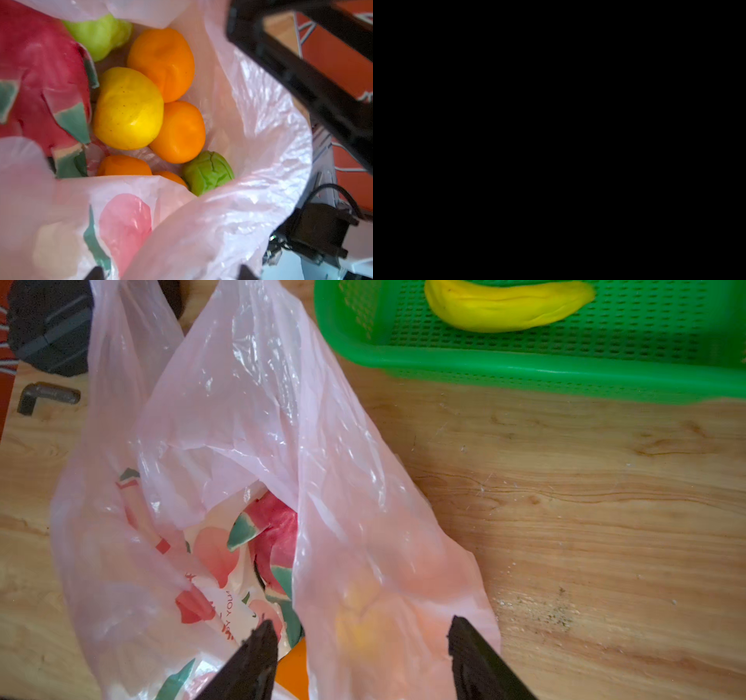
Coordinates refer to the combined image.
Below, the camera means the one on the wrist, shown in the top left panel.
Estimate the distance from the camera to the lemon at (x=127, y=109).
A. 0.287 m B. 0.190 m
B.
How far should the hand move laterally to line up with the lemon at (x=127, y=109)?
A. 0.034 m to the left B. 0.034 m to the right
A.
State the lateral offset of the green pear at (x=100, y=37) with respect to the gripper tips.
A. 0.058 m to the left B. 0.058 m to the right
A.
